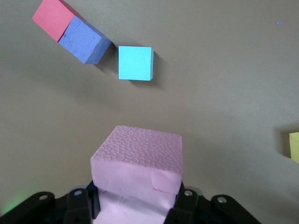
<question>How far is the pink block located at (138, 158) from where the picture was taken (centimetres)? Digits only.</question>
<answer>11.5</answer>
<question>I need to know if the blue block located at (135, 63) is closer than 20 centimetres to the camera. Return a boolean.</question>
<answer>False</answer>
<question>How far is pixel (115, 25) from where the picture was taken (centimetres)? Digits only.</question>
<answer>37.3</answer>
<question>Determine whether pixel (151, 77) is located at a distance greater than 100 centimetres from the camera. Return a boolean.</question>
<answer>False</answer>
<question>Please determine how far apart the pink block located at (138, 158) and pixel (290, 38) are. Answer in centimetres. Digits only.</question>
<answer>41.0</answer>
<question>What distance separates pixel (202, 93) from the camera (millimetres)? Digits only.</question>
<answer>393</answer>
